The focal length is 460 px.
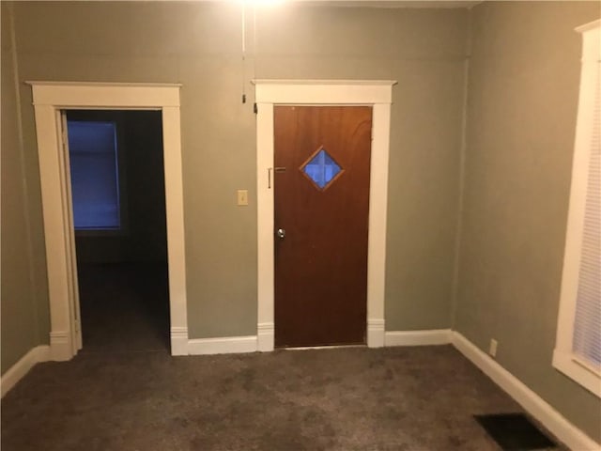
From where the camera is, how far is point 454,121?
140 inches

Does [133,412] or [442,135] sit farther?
[442,135]

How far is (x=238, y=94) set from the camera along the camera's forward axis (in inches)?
132

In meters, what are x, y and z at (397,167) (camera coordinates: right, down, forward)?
(0.75, -0.45, 3.56)

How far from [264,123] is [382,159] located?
3.09 feet

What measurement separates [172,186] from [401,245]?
1.83 meters

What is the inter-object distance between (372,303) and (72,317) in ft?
7.64

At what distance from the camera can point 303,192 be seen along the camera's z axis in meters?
3.51

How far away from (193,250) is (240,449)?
60.1 inches

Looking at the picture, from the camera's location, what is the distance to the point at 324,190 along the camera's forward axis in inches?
138

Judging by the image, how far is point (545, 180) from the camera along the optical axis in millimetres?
2654

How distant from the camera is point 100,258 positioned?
6555 mm

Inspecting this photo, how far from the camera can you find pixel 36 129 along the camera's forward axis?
10.6ft

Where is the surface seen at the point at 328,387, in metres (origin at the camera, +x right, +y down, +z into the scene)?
(0.19, 1.09, 3.09)

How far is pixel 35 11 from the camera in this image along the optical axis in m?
3.12

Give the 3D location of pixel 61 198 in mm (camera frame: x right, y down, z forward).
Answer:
(-1735, -194, 3332)

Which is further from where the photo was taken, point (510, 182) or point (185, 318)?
point (185, 318)

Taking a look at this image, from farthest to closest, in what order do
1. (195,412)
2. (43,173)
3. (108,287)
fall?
1. (108,287)
2. (43,173)
3. (195,412)

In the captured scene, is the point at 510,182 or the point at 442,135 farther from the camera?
the point at 442,135

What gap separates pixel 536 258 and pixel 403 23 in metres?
1.94

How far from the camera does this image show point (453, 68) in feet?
11.5

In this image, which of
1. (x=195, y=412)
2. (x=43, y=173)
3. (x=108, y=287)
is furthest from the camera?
(x=108, y=287)

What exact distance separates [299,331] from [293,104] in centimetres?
176
